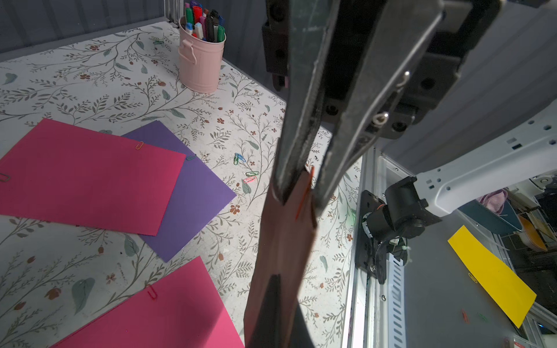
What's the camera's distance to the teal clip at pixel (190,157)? 37.2 centimetres
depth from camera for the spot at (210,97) 48.1 centimetres
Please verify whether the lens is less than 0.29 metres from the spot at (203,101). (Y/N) N
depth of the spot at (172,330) 24.1 centimetres
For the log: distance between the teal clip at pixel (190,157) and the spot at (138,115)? 12.9 centimetres
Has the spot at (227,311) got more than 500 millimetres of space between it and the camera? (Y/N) N
